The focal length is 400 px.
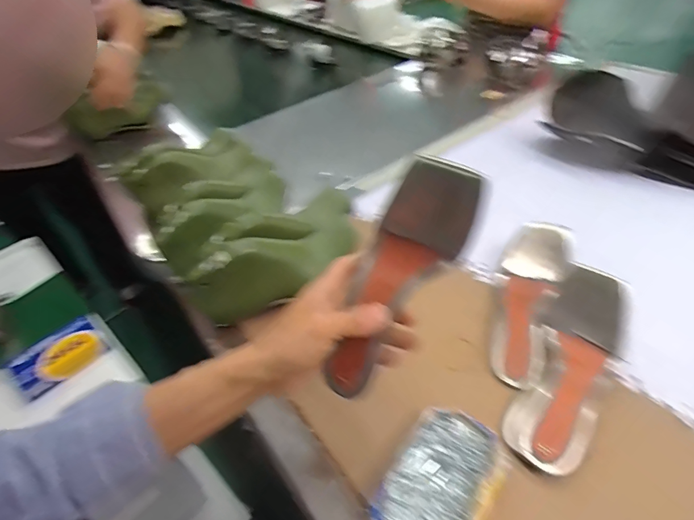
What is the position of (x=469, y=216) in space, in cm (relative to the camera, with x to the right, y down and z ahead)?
(9.2, -3.3, 30.0)

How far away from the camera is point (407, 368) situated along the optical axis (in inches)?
17.22

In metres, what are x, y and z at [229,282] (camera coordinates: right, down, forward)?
(-0.139, 0.027, 0.475)

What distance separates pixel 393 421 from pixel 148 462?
0.716 ft

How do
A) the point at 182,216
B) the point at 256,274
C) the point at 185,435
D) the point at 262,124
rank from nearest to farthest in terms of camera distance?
the point at 185,435 < the point at 256,274 < the point at 182,216 < the point at 262,124

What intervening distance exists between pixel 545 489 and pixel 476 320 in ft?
0.607

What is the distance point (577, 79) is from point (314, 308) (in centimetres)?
63.8

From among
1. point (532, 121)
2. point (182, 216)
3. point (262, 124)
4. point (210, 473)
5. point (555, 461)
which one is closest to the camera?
point (555, 461)

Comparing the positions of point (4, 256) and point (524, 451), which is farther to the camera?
point (4, 256)

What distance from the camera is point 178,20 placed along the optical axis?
5.732 ft

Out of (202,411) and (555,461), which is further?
(555,461)

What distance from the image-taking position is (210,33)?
1.805 metres

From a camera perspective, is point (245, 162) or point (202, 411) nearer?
point (202, 411)

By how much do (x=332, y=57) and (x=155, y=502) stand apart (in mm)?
1434

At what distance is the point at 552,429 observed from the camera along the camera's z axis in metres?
0.363

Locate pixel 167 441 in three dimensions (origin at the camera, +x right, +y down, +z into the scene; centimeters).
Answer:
(-12.9, 13.1, 29.2)

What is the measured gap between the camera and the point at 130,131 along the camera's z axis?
3.022 ft

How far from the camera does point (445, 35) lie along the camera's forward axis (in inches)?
41.87

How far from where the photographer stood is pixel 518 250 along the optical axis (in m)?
0.519

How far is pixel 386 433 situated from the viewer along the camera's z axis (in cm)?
39.1

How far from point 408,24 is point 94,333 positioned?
1348 mm

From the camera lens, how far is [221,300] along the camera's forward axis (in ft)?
1.580

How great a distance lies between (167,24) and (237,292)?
1709 mm
